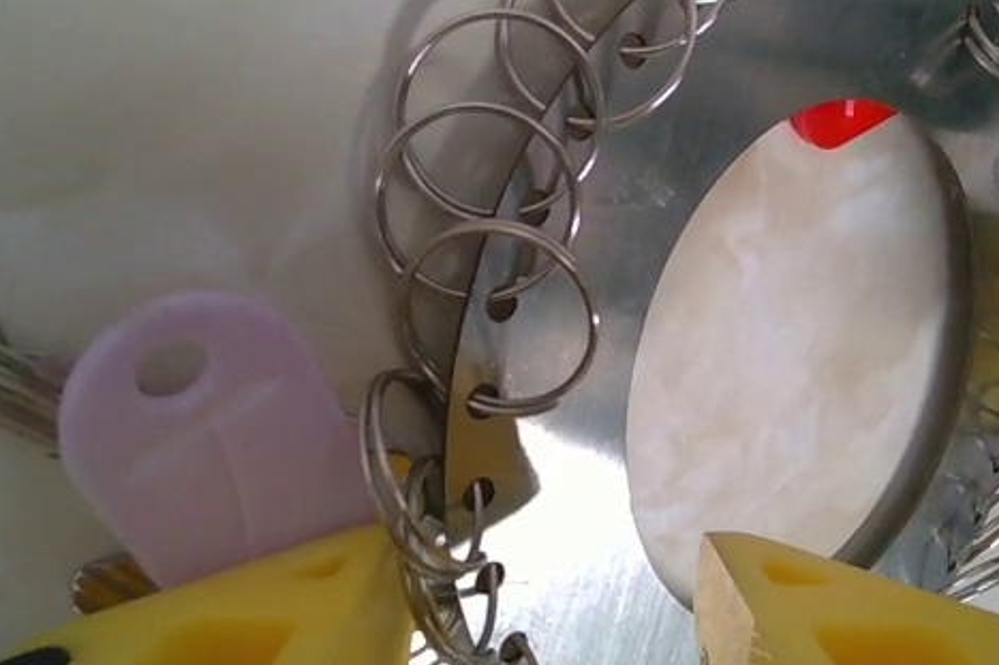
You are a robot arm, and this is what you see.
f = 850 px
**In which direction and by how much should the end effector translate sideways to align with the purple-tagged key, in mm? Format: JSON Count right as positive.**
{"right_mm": -34}

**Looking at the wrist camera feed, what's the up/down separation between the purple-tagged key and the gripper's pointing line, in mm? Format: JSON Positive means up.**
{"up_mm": 22}

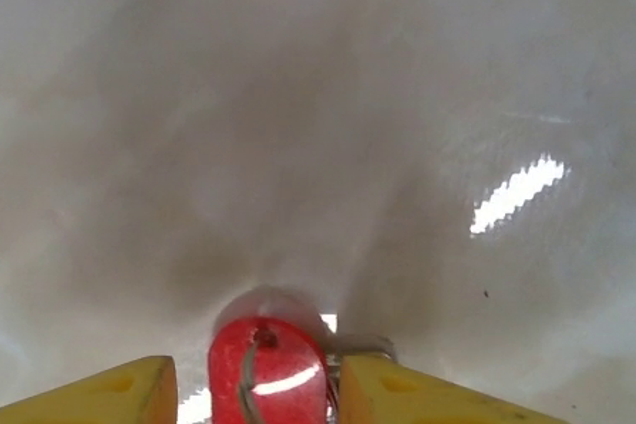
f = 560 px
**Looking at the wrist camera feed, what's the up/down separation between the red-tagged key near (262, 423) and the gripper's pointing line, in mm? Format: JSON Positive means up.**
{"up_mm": -15}

